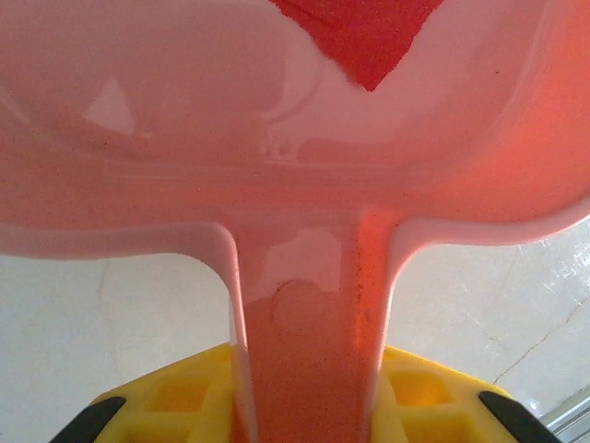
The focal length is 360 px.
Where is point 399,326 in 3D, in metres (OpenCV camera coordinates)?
(0.043, 0.043, 0.149)

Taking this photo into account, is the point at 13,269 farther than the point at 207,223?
Yes

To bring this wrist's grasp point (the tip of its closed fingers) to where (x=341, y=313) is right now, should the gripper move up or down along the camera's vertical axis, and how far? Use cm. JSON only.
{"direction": "up", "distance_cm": 1.9}

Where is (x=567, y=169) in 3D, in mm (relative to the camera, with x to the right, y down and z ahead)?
(51, -10, 67)

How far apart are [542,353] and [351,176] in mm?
171

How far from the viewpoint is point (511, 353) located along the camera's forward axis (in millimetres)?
177

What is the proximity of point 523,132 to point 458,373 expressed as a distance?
0.05m

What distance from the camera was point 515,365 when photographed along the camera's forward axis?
0.18 m

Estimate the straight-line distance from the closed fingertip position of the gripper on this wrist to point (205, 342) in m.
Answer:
0.05

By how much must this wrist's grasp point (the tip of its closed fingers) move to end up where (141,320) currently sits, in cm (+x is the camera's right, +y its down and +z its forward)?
(-5.3, -0.2, 2.7)

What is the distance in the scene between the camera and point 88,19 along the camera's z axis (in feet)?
0.25

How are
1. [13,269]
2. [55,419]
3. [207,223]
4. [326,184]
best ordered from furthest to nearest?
[55,419]
[13,269]
[326,184]
[207,223]

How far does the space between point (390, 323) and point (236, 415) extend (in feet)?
0.30

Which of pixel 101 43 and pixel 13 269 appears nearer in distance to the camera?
pixel 101 43

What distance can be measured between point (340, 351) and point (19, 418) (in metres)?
0.14

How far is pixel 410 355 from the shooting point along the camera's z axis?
3.13 inches

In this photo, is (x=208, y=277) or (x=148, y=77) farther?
(x=208, y=277)

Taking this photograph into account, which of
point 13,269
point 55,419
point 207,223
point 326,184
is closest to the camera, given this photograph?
point 207,223

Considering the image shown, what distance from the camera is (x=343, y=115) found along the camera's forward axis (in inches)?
3.48

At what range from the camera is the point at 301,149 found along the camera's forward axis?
87 millimetres

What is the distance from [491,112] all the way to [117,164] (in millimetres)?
87

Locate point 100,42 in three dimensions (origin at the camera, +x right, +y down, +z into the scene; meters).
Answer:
(-0.042, -0.039, 0.078)

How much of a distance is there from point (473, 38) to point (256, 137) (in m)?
0.06

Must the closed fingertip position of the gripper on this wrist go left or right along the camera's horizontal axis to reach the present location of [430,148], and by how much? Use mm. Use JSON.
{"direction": "right", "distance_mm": 31}

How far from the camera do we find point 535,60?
0.08 m

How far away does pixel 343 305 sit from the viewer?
2.39 inches

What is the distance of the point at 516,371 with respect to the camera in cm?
18.7
